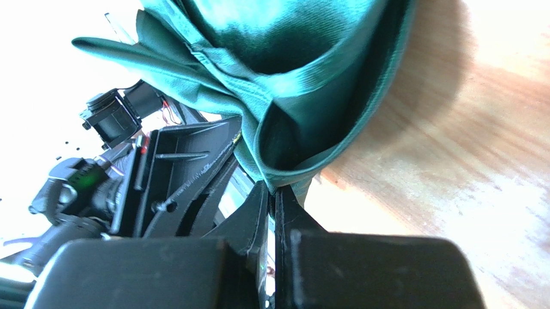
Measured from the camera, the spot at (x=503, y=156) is 0.07 m away.
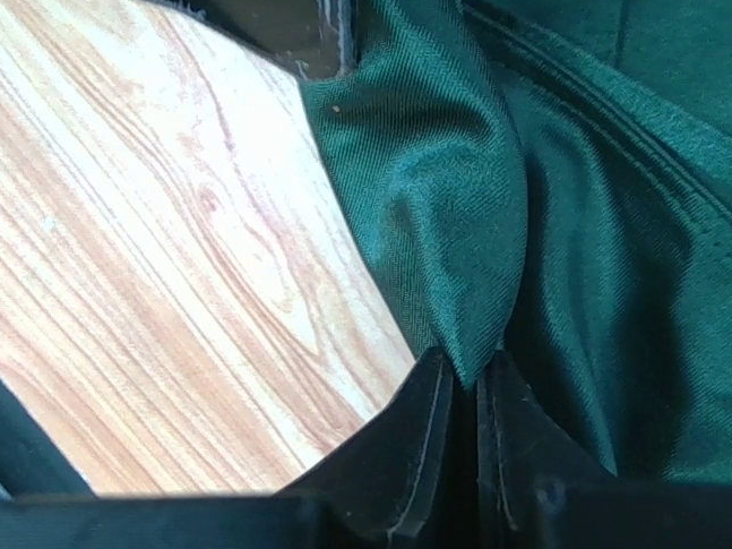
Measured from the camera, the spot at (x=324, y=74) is 0.13 m away.
